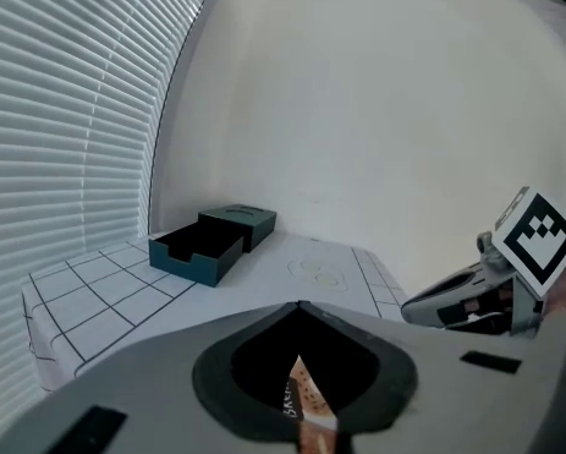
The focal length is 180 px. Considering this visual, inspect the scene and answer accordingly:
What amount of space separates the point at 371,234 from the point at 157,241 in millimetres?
596

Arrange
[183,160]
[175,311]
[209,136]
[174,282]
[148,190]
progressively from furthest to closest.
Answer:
[209,136], [183,160], [148,190], [174,282], [175,311]

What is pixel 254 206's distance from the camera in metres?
0.646

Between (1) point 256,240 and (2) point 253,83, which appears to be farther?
(2) point 253,83

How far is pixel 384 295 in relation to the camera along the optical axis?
1.099 ft

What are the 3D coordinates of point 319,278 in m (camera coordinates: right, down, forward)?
(0.075, 0.107, 0.371)

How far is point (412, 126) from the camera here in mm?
497

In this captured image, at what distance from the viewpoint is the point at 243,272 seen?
0.337 meters

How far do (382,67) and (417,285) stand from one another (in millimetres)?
818

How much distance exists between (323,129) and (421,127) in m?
0.351

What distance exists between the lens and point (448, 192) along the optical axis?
51.3cm

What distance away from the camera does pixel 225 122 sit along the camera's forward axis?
0.599m

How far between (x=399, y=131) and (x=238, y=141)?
56.3 centimetres

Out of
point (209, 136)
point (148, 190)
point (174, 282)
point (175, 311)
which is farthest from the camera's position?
point (209, 136)

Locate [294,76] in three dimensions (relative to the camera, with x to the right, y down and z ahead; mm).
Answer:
(34, -535, 539)

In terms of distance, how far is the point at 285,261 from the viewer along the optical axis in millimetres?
423

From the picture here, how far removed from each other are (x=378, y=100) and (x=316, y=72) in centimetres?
24.2

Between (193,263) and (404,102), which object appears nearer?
(193,263)

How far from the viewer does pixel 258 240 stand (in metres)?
0.474

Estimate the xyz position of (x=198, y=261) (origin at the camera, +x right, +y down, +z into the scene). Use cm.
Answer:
(-12.7, 5.2, 26.5)

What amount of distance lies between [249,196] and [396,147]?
0.537 meters

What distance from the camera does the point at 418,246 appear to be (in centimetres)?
56.5

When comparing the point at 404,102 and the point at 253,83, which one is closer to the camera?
the point at 404,102
